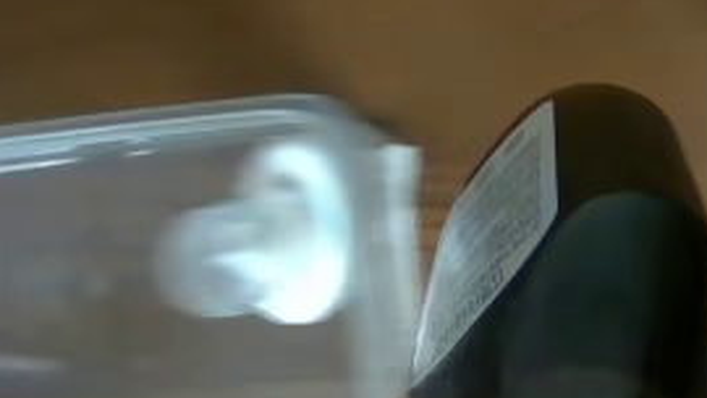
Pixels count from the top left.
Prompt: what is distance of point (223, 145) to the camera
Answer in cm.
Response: 39.8 centimeters from the camera.

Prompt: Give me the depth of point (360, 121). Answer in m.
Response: It's about 0.375 meters away.

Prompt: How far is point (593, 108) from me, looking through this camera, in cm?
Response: That's 13.4 centimeters.

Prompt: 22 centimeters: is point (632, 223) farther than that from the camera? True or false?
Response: false

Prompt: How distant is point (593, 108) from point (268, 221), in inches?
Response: I get 6.1 inches.

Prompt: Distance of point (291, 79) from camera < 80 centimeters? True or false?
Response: true

